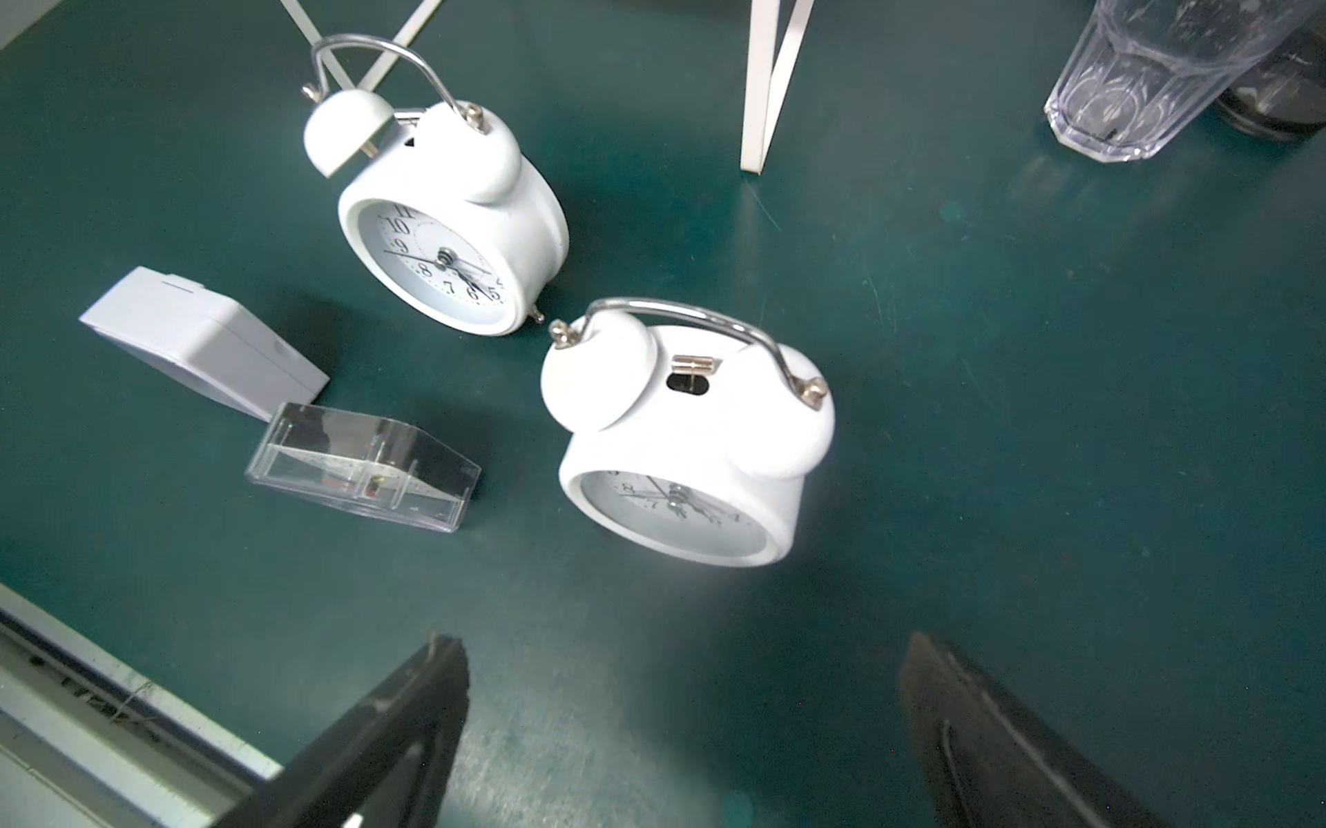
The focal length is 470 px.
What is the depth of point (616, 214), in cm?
28.0
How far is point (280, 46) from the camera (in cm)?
36.5
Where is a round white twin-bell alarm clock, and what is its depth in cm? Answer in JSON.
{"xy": [697, 412], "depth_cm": 13.2}
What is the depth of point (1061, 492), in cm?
20.3
